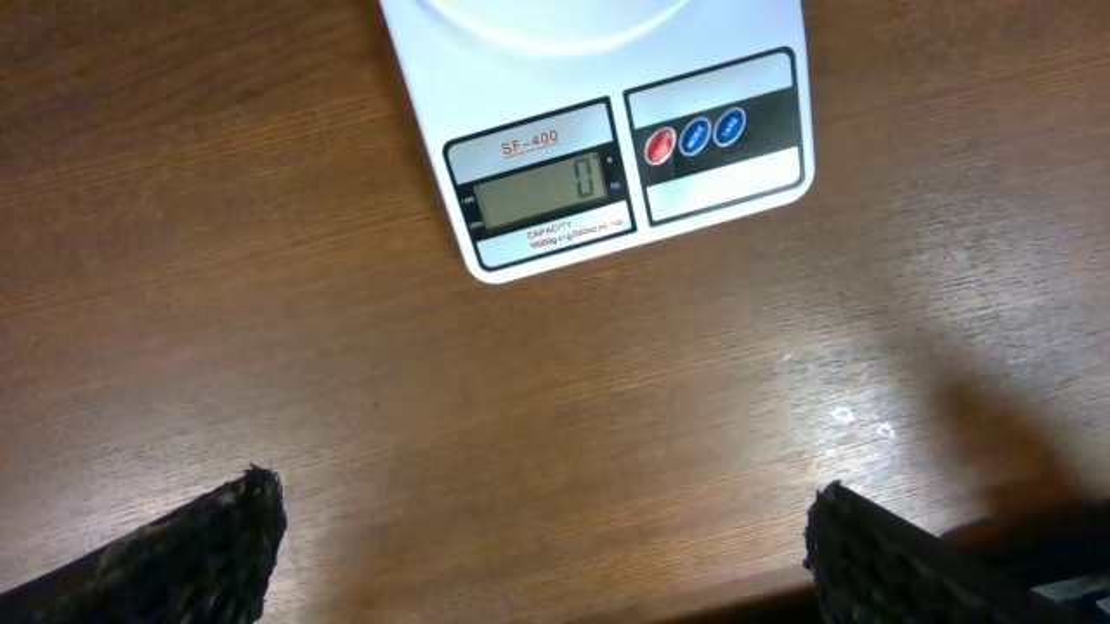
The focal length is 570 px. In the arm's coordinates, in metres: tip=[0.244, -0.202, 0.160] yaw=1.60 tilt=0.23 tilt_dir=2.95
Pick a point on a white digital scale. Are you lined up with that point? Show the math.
White digital scale: at (614, 115)
Where the gripper would land: (534, 301)
Error right in the image ≈ 0.030 m
Error up in the image ≈ 0.080 m
Image right, in the arm's axes = (cos(yaw), sin(yaw)) = (cos(1.60), sin(1.60)) = (-0.029, 1.000)
Image up, in the arm's axes = (-sin(yaw), cos(yaw)) = (-1.000, -0.029)
Move = error right × image right + error up × image up = 0.030 × (-0.029, 1.000) + 0.080 × (-1.000, -0.029) = (-0.081, 0.028) m
Target = tip + move = (0.244, -0.202) + (-0.081, 0.028) = (0.163, -0.174) m
Length of the move = √((-0.081)² + 0.028²) = 0.086 m
Lined up (within 0.02 m)? 0.086 ≥ 0.02, so no
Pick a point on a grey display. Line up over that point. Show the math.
Grey display: at (561, 184)
Where the gripper would land: (534, 301)
Error right in the image ≈ 0.011 m
Error up in the image ≈ 0.053 m
Image right, in the arm's axes = (cos(yaw), sin(yaw)) = (cos(1.60), sin(1.60)) = (-0.029, 1.000)
Image up, in the arm's axes = (-sin(yaw), cos(yaw)) = (-1.000, -0.029)
Move = error right × image right + error up × image up = 0.011 × (-0.029, 1.000) + 0.053 × (-1.000, -0.029) = (-0.053, 0.009) m
Target = tip + move = (0.244, -0.202) + (-0.053, 0.009) = (0.191, -0.193) m
Length of the move = √((-0.053)² + 0.009²) = 0.054 m
Lined up to begin with (within 0.02 m)? 0.054 ≥ 0.02, so no
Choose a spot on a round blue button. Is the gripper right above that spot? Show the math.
Round blue button: at (696, 132)
Where the gripper would land: (534, 301)
Error right in the image ≈ 0.064 m
Error up in the image ≈ 0.074 m
Image right, in the arm's axes = (cos(yaw), sin(yaw)) = (cos(1.60), sin(1.60)) = (-0.029, 1.000)
Image up, in the arm's axes = (-sin(yaw), cos(yaw)) = (-1.000, -0.029)
Move = error right × image right + error up × image up = 0.064 × (-0.029, 1.000) + 0.074 × (-1.000, -0.029) = (-0.076, 0.062) m
Target = tip + move = (0.244, -0.202) + (-0.076, 0.062) = (0.168, -0.140) m
Length of the move = √((-0.076)² + 0.062²) = 0.098 m
Lined up (within 0.02 m)? 0.098 ≥ 0.02, so no
